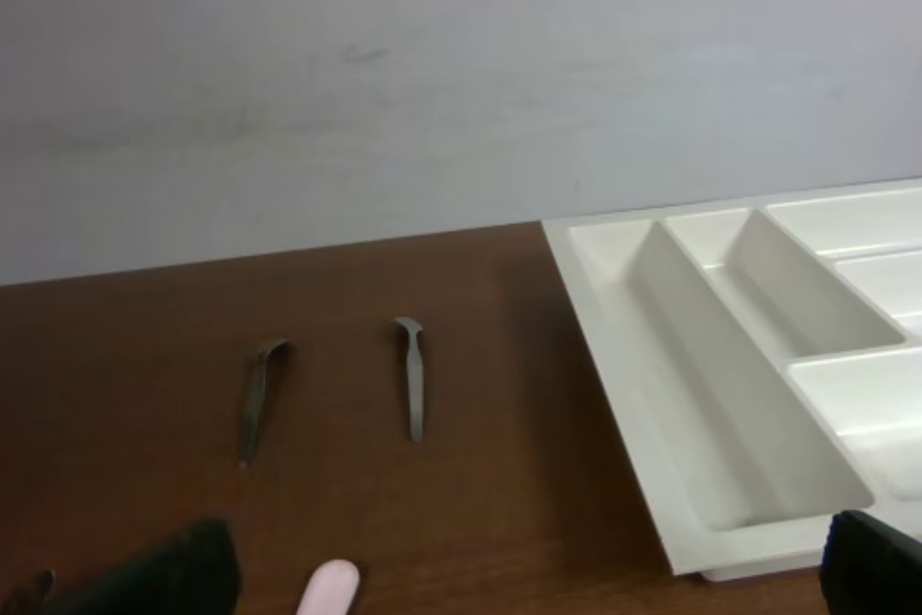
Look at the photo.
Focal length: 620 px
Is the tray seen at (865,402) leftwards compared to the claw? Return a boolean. False
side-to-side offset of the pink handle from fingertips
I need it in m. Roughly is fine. About 0.09m left, I think.
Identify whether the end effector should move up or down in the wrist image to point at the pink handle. Head down to aim at the pink handle.
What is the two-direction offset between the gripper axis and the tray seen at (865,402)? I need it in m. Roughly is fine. It's 0.18m right and 0.11m down.
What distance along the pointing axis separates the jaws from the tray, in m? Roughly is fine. Approx. 0.22m.
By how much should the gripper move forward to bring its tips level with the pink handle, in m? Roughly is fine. Estimated 0.13m.
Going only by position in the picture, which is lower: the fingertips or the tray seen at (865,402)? The fingertips are lower in the picture.
